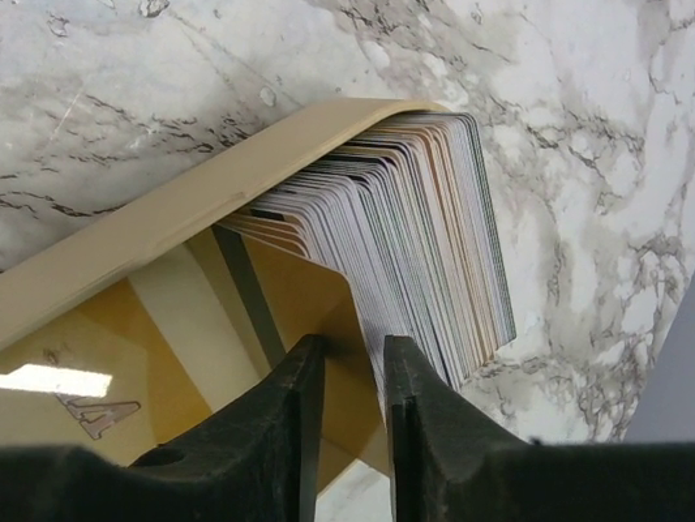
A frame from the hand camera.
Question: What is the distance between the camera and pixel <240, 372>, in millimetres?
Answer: 195

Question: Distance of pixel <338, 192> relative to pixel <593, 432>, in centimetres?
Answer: 36.5

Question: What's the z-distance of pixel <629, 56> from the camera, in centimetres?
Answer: 30.8

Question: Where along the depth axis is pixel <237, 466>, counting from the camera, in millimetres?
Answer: 66

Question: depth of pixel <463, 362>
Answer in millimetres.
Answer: 178

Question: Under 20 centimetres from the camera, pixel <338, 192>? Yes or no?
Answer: Yes

